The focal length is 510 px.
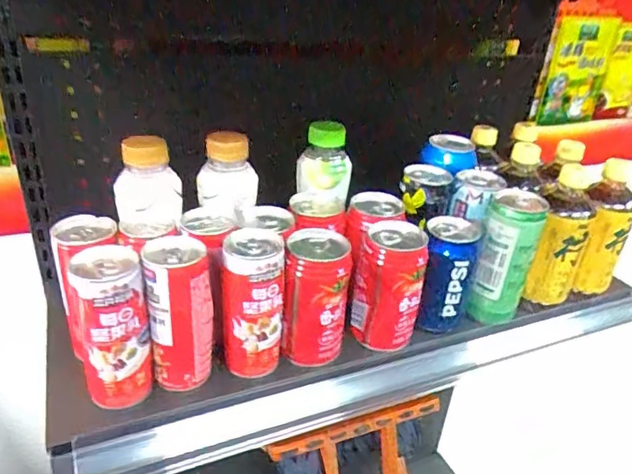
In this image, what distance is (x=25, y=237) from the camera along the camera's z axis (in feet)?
2.01

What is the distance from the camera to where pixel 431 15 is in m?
0.58

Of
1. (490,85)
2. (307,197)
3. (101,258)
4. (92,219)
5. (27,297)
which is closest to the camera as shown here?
(101,258)

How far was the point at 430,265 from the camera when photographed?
0.51m

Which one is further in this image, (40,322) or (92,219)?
(40,322)

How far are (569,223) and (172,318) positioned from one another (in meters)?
0.41

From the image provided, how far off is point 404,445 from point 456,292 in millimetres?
521

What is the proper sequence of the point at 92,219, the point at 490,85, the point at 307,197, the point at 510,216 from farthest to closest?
the point at 490,85 → the point at 307,197 → the point at 510,216 → the point at 92,219

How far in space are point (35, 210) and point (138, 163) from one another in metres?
0.17

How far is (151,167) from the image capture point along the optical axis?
18.13 inches

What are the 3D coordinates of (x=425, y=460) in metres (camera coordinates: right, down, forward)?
(0.240, 0.490, 1.109)

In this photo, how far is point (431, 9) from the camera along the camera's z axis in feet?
1.88

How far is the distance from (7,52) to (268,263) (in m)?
0.29

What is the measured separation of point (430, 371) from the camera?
0.55 m

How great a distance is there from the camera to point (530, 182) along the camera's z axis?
609mm

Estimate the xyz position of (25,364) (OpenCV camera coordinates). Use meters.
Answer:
(-0.396, 0.174, 0.691)

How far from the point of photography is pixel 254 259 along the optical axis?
421mm

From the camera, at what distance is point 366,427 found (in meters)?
0.84

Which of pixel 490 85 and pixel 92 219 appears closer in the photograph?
pixel 92 219

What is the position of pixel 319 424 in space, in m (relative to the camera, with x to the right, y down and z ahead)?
(0.004, 0.176, 0.474)

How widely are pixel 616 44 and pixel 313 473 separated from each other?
2.854ft

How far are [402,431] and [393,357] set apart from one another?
461mm

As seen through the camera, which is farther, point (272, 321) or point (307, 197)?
point (307, 197)
